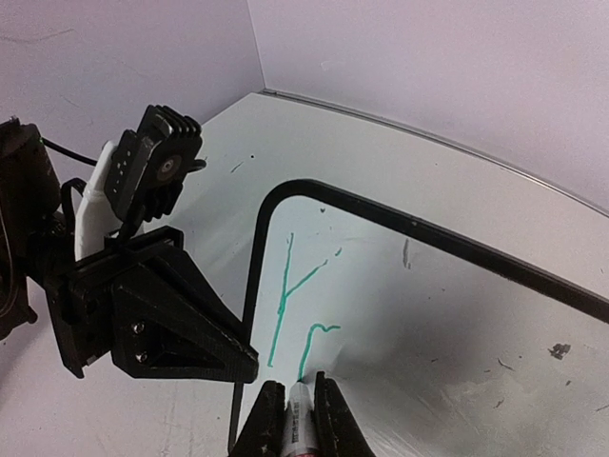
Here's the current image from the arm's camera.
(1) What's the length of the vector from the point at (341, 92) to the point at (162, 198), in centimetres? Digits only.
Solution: 47
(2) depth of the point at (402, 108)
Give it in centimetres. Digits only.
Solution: 48
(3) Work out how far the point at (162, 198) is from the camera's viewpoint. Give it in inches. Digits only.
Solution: 6
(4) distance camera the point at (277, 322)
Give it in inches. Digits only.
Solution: 5
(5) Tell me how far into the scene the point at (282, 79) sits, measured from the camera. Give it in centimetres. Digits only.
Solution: 61
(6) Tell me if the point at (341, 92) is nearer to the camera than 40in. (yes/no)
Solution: Yes
